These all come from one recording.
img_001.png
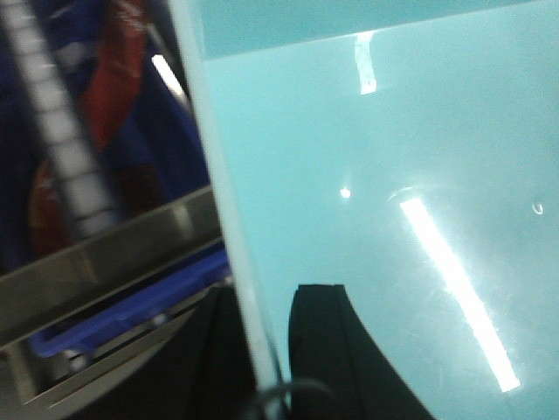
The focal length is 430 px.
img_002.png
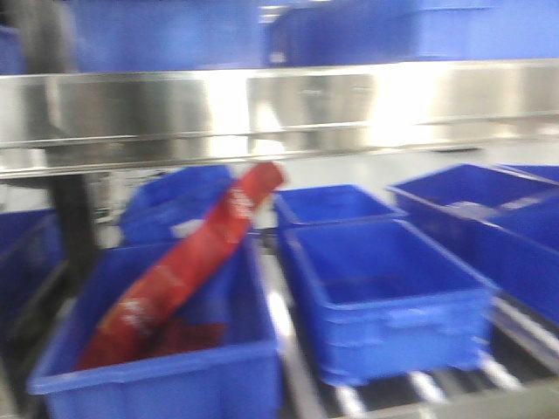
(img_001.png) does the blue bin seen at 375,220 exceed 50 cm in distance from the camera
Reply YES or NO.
NO.
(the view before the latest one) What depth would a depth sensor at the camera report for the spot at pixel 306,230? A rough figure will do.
~20 cm.
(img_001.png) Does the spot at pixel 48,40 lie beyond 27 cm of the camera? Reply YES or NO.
YES.
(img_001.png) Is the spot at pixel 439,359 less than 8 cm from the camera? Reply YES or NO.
NO.
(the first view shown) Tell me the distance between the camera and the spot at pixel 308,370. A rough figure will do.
~7 cm.
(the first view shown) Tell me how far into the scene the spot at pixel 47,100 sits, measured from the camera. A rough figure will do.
~39 cm.
